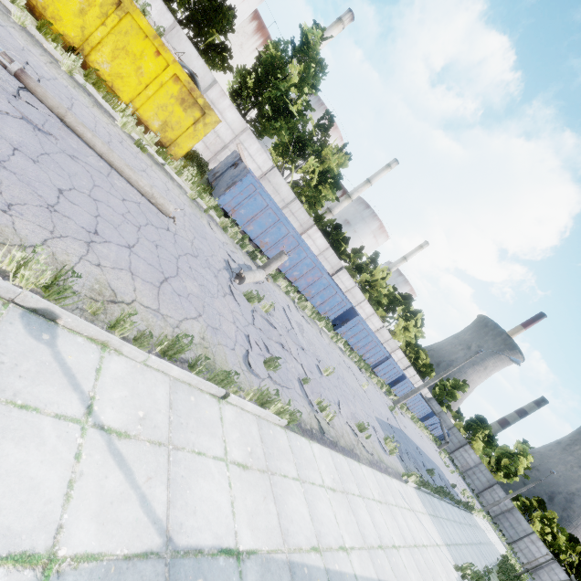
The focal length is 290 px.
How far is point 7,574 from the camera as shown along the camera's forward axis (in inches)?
71.9

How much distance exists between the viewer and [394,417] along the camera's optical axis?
21193 mm

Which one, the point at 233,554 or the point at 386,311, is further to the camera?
the point at 386,311

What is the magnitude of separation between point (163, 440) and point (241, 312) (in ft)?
16.0

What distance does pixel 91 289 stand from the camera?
3920 mm

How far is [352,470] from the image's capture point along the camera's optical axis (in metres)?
7.85

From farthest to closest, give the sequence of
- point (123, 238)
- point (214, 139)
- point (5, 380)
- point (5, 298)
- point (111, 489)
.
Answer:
1. point (214, 139)
2. point (123, 238)
3. point (5, 298)
4. point (111, 489)
5. point (5, 380)

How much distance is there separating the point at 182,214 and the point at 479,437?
199 ft

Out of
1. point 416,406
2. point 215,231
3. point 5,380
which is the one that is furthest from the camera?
point 416,406

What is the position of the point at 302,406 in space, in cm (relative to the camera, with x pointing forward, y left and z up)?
(766, -33, -306)

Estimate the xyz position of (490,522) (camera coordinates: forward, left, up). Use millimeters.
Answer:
(35498, -24294, -28272)

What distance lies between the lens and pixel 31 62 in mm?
6687

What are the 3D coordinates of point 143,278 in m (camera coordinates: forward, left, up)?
(5.13, 2.57, 0.21)

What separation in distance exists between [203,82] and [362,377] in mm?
20597

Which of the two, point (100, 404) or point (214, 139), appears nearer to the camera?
point (100, 404)

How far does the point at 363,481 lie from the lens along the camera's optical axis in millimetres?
7992

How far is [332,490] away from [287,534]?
232 cm

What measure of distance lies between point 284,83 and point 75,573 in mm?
22114

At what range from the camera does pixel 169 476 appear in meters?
3.18

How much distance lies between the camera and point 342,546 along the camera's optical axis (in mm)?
5165

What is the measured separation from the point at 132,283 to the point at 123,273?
21 centimetres

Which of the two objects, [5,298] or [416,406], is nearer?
[5,298]

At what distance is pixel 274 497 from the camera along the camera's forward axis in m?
4.44
